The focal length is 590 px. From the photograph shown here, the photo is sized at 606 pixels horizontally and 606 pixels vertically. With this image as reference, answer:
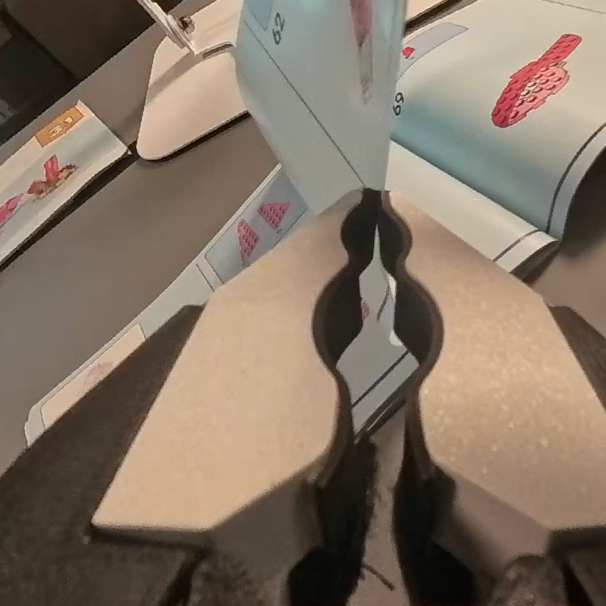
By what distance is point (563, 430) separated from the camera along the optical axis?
73mm

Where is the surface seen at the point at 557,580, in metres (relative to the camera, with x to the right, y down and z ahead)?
(0.026, 0.028, 0.059)

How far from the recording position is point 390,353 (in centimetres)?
18.1

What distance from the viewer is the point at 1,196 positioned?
0.432 m

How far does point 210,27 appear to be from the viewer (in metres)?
0.399

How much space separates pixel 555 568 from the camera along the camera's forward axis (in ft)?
0.197

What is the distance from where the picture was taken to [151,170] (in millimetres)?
347

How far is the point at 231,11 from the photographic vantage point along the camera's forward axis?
396mm

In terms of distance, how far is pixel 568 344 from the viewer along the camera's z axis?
0.085 meters

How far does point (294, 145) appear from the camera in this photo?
16.4 cm
